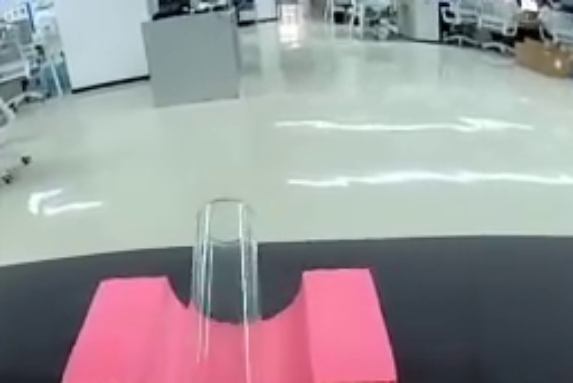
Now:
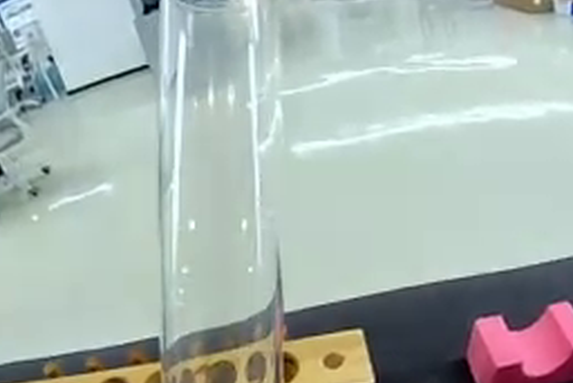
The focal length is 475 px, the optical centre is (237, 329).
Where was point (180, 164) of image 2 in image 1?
moved
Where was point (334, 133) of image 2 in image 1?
[319, 164]
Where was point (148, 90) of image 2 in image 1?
[148, 98]
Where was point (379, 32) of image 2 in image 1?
[397, 77]
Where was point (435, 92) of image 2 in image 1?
[435, 139]
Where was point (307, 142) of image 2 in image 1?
[288, 169]
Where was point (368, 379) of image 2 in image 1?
out of view
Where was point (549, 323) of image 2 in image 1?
[293, 315]
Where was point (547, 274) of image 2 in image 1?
[400, 256]
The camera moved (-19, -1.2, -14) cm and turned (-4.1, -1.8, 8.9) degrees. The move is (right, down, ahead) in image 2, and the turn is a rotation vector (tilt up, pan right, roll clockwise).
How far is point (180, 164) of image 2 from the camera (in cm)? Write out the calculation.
Same point in image 1: it moved, so can't triangulate
Depth: about 9.8 cm
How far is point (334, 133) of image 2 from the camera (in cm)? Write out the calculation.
Same point in image 1: (319, 164)
Lens distortion: too large to triangulate
Depth: about 247.0 cm
